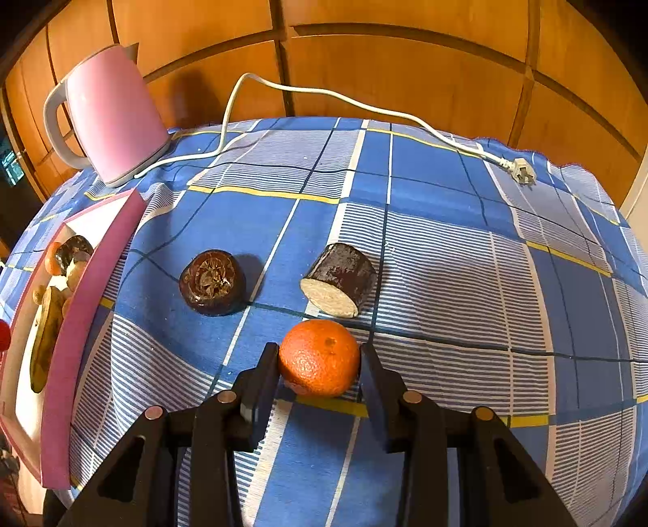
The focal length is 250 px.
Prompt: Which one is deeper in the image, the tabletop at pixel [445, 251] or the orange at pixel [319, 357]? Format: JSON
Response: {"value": "tabletop"}

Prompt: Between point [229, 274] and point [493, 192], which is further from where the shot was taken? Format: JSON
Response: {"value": "point [493, 192]"}

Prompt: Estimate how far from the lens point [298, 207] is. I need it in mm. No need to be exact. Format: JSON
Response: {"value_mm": 202}

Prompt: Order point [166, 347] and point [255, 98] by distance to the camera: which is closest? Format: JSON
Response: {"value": "point [166, 347]"}

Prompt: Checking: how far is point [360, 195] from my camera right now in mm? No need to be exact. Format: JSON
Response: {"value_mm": 205}

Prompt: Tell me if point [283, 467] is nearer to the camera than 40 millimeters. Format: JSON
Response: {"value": false}

